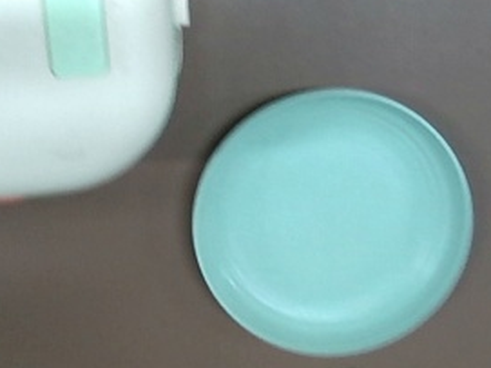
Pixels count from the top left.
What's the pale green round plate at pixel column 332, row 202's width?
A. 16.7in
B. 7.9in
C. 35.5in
B
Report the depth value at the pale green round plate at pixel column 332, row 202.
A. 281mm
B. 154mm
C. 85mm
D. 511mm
D
